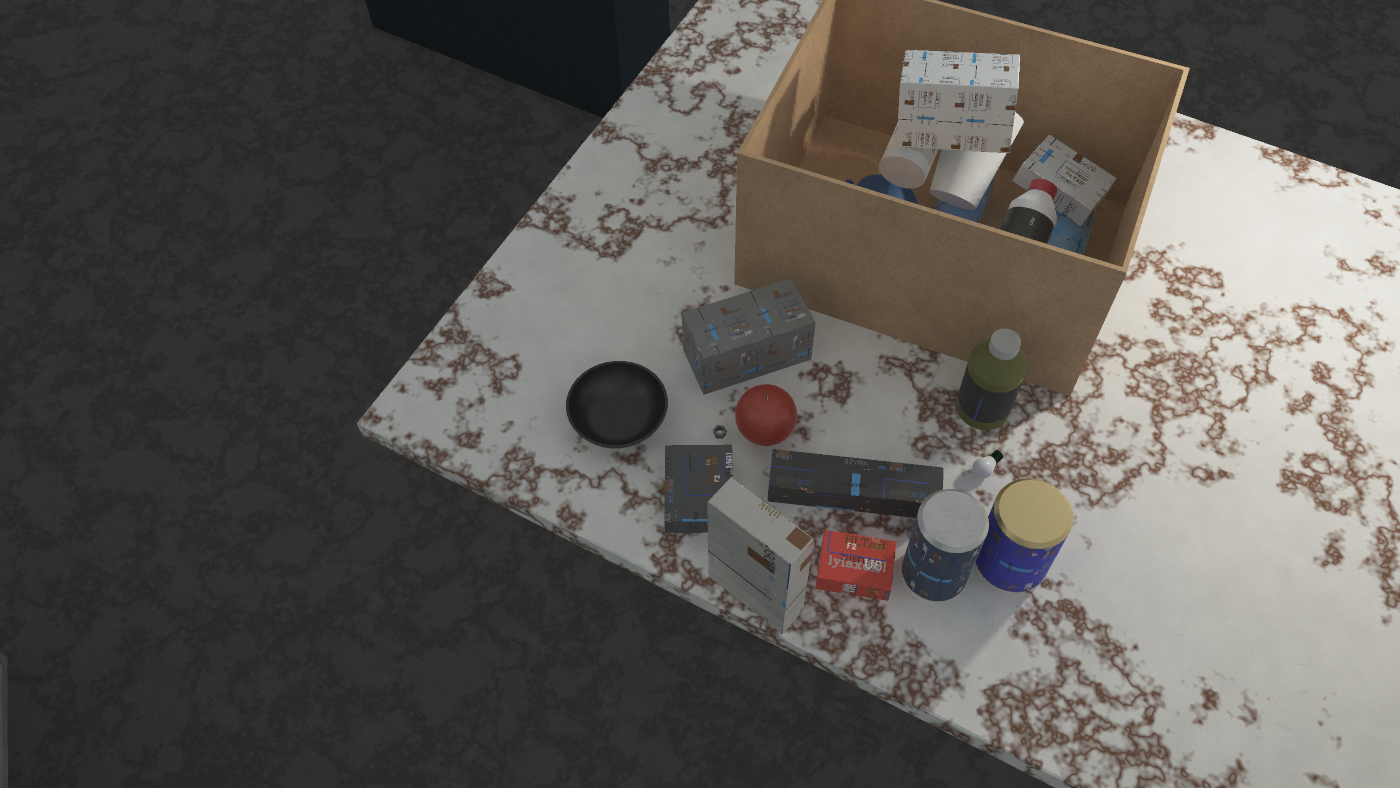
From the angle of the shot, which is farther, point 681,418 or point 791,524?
point 681,418

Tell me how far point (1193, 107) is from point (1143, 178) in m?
1.561

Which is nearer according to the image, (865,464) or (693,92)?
(865,464)

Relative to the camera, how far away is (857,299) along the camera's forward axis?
136.3 centimetres

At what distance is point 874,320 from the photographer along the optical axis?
1.381 meters

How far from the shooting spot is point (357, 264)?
2.501 meters

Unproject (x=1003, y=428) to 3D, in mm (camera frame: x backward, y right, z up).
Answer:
(-1326, 329, -37)

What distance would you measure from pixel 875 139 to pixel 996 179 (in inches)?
6.30

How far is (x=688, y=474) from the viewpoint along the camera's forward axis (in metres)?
1.268

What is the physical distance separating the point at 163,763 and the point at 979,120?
63.02 inches

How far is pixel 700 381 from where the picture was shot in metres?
1.345

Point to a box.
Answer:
(1067, 177)

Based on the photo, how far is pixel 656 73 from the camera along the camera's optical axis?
1.624 metres

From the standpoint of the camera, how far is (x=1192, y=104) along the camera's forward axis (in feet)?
8.914

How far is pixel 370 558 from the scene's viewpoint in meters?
2.148

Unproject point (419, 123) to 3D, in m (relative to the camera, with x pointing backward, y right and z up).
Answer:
(-2.712, -0.622, 0.600)

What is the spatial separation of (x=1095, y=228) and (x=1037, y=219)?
0.197m
